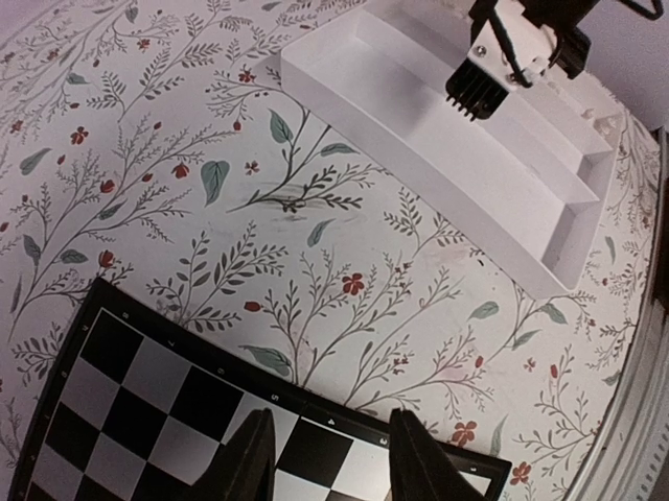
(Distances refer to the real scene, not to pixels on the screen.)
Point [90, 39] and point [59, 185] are 0.168 m apart.
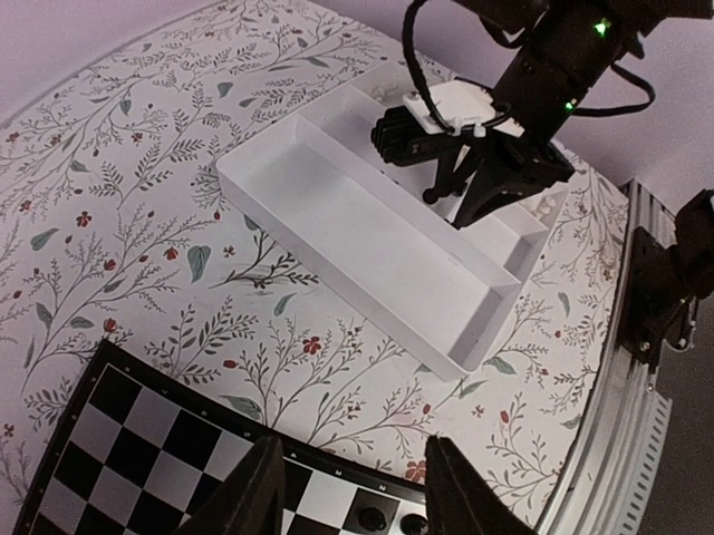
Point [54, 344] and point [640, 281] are 0.596 m apart.
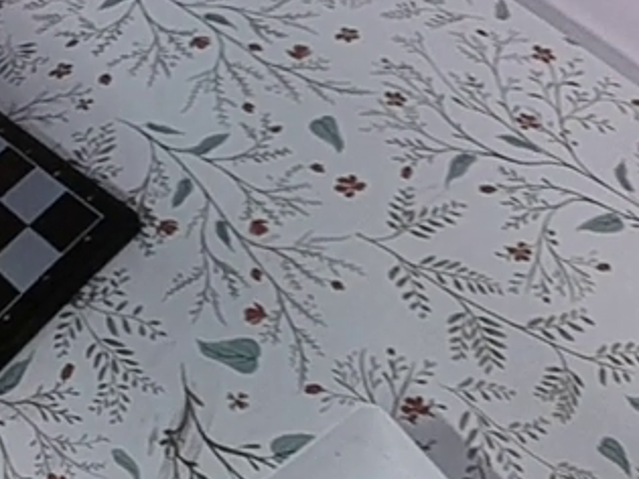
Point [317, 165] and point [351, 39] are 0.124 m apart.
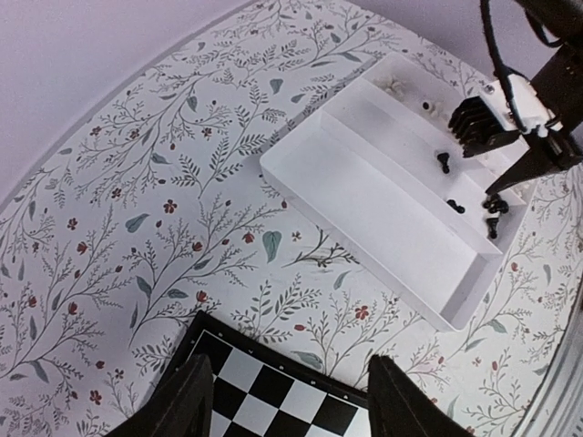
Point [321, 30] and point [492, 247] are 0.416 m apart.
